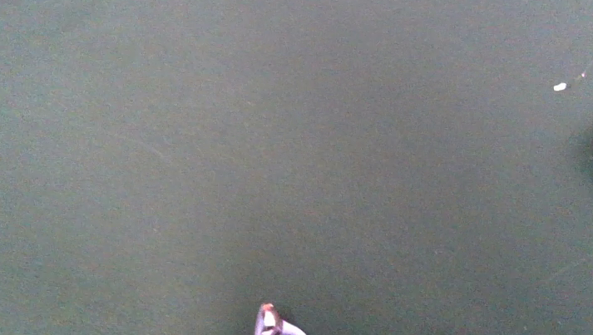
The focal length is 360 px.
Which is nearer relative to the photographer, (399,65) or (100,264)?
(100,264)

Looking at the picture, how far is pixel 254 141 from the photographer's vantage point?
157mm

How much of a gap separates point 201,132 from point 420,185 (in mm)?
96

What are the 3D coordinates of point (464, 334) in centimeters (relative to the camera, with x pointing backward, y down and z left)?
(-11.8, 5.5, -5.6)

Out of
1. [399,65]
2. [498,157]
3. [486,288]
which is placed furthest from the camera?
[399,65]

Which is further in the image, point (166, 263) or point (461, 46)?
point (461, 46)

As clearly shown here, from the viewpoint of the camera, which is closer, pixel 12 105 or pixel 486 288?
pixel 486 288

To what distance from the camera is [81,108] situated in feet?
0.56

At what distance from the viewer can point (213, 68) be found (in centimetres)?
17.8

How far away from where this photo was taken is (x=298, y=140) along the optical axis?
156 millimetres

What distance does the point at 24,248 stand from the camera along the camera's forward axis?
14.2 centimetres

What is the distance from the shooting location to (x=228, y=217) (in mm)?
142

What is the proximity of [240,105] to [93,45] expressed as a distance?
93 millimetres

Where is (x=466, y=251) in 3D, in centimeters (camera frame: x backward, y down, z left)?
(-13.0, 3.1, -6.2)

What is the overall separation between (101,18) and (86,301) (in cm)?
15.2

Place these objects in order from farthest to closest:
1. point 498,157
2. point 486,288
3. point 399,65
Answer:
point 399,65 → point 498,157 → point 486,288

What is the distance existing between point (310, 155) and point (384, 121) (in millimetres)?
36

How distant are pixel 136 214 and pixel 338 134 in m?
0.09

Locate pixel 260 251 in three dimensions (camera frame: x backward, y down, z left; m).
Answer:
(-0.135, 0.031, 0.013)

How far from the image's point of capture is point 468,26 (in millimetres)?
180

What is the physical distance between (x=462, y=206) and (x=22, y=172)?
0.18 meters

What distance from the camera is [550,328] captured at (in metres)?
0.12

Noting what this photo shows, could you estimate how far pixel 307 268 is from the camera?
131 millimetres
